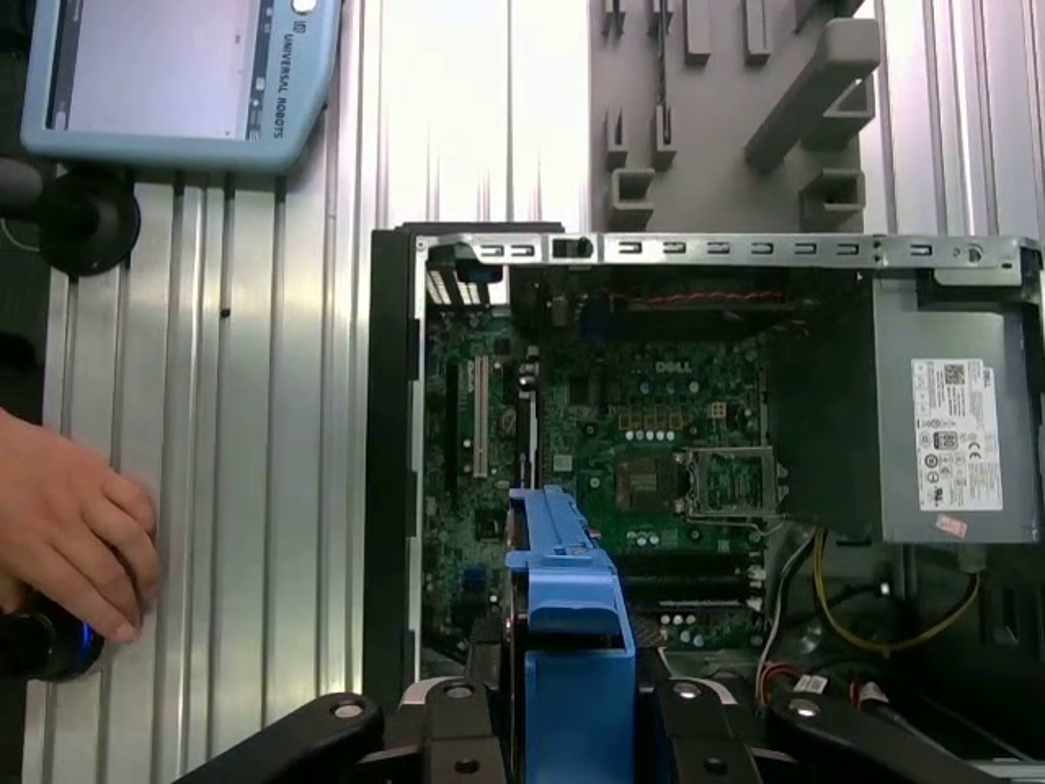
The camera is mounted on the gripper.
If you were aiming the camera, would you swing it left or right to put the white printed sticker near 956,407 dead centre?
right
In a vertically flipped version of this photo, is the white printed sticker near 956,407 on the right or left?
right
